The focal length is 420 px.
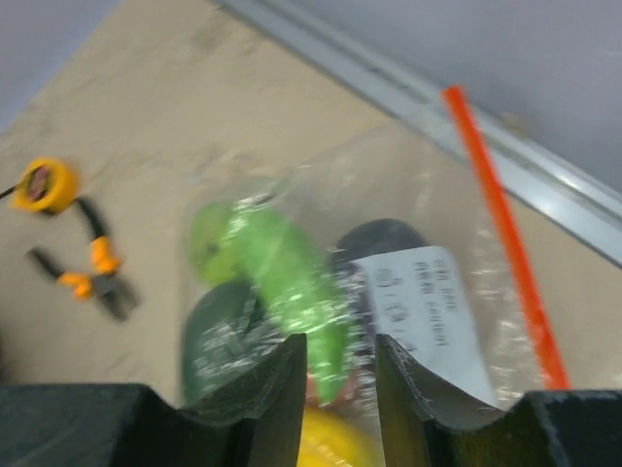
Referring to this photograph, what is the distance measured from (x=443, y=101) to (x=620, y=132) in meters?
0.141

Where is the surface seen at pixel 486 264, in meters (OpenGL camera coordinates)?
(0.129, -0.022, -0.299)

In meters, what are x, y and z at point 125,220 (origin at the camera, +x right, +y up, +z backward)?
(-0.178, 0.012, -0.423)

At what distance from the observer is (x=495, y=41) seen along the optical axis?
0.286 meters

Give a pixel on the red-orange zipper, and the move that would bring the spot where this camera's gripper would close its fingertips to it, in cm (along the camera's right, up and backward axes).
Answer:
(506, 233), offset (13.5, 3.7, -15.5)

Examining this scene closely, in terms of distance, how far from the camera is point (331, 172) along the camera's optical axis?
36.2 centimetres

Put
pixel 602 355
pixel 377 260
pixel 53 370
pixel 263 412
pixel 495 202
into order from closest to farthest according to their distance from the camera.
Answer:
pixel 263 412, pixel 377 260, pixel 602 355, pixel 495 202, pixel 53 370

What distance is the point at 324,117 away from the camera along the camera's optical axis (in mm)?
380

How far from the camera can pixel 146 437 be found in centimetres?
3.4

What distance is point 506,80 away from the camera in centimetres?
31.1

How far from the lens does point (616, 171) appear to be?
11.54 inches

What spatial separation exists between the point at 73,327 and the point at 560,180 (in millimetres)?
443

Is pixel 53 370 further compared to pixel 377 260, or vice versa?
pixel 53 370

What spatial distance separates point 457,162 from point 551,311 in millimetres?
131

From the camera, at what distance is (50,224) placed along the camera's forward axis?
17.89 inches

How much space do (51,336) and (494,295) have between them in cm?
39.9

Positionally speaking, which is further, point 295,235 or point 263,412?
point 295,235

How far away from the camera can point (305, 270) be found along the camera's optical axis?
24.9cm

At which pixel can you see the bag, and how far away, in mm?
(411, 195), 332 mm

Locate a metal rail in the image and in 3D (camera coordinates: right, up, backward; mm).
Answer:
(605, 224), at (213, 7, -287)
